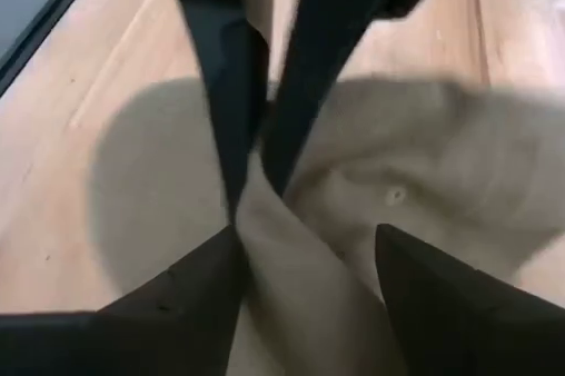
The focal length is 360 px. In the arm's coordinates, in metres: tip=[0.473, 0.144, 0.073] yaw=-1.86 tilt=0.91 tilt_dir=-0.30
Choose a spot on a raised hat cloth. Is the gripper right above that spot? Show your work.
Raised hat cloth: at (294, 298)
Spot straight below the gripper: (301, 300)
Error right in the image: about -0.007 m
Error up in the image: about -0.020 m
Image right, in the arm's axes = (cos(yaw), sin(yaw)) = (cos(-1.86), sin(-1.86)) = (-0.285, -0.958)
Image up, in the arm's axes = (-sin(yaw), cos(yaw)) = (0.958, -0.285)
Move = error right * image right + error up * image up = -0.007 * (-0.285, -0.958) + (-0.020) * (0.958, -0.285) = (-0.017, 0.012) m
Goal = tip + move = (0.473, 0.144) + (-0.017, 0.012) = (0.456, 0.156) m
Distance to move = sqrt((-0.017)^2 + 0.012^2) = 0.021 m
Lined up (within 0.02 m)? 0.021 >= 0.02, so no
